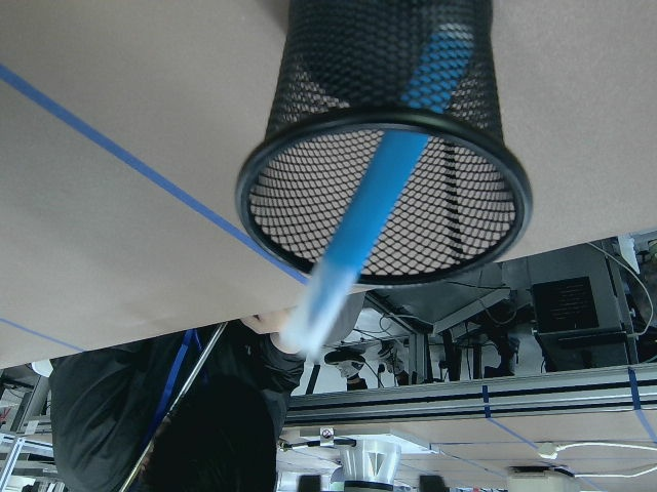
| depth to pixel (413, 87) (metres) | 0.13 |
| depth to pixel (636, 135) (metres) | 0.24 |
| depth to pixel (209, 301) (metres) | 0.46 |
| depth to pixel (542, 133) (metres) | 0.24 |
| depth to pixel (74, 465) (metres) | 0.77 |
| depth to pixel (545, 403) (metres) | 0.84 |
